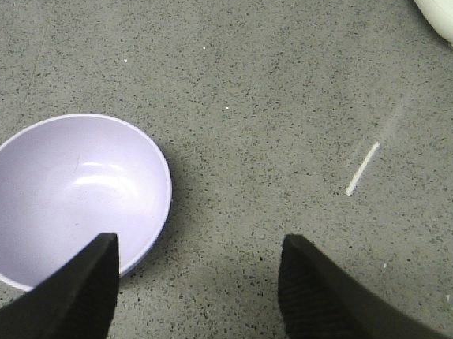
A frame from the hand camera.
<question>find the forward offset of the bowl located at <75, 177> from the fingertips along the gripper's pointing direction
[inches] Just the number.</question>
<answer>7.6</answer>
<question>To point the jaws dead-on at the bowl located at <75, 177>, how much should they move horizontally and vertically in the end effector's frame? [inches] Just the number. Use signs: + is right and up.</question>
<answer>[-4.0, -2.1]</answer>
